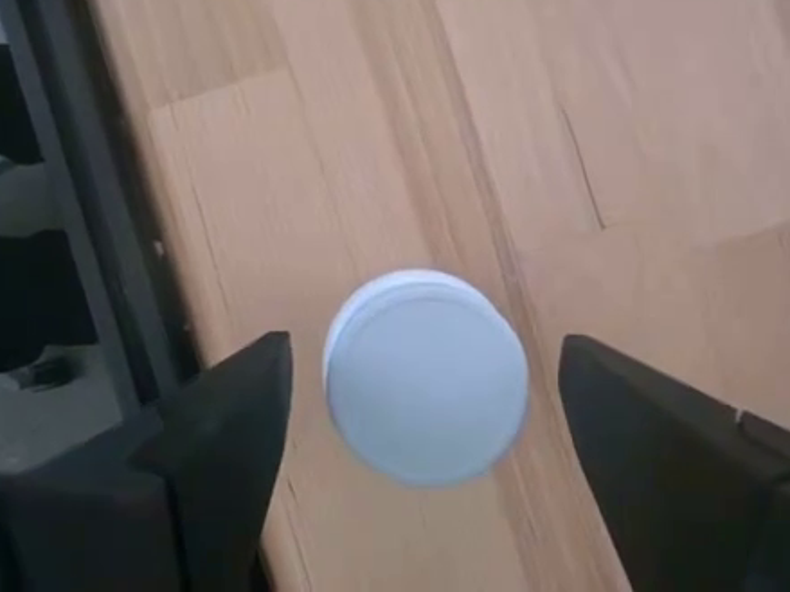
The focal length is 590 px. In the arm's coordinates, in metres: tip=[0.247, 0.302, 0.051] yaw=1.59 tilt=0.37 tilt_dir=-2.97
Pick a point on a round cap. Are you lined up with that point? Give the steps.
Round cap: pixel (427, 366)
Spot straight below the gripper: (427, 367)
Error right in the image ≈ -0.001 m
Error up in the image ≈ 0.002 m
Image right, in the arm's axes = (cos(yaw), sin(yaw)) = (cos(1.59), sin(1.59)) = (-0.019, 1.000)
Image up, in the arm's axes = (-sin(yaw), cos(yaw)) = (-1.000, -0.019)
Move = error right × image right + error up × image up = -0.001 × (-0.019, 1.000) + 0.002 × (-1.000, -0.019) = (-0.002, -0.001) m
Target = tip + move = (0.247, 0.302) + (-0.002, -0.001) = (0.245, 0.301) m
Distance to move = √((-0.002)² + (-0.001)²) = 0.002 m
Lined up (within 0.02 m)? 0.002 < 0.02, so yes
